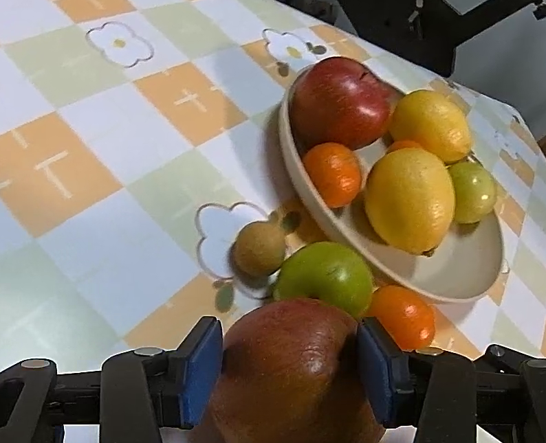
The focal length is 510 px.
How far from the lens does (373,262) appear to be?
263mm

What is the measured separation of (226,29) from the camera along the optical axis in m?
0.361

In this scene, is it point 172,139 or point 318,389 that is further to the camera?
point 172,139

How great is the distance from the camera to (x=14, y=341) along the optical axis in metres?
0.170

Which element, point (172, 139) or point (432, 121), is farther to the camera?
point (432, 121)

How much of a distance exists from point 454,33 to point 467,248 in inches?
38.30

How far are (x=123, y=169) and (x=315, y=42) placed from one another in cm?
25.4

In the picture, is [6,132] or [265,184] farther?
[265,184]

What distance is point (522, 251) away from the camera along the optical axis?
1.402ft

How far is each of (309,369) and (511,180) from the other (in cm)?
44.0

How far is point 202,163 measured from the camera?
0.893 feet

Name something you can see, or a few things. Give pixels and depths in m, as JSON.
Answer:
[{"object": "brown apple", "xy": [298, 387], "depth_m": 0.142}, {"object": "green apple", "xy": [323, 281], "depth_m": 0.220}, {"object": "orange", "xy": [404, 315], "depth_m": 0.250}, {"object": "small tan fruit", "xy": [258, 251], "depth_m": 0.236}]

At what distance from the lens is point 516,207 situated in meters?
0.470

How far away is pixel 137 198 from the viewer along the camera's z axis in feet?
0.775

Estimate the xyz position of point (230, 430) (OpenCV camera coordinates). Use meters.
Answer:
(-0.014, 0.066, 0.151)

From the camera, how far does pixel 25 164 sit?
0.211m

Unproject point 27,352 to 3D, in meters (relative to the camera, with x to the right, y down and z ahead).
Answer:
(-0.092, 0.049, 0.171)

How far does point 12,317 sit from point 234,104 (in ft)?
0.641
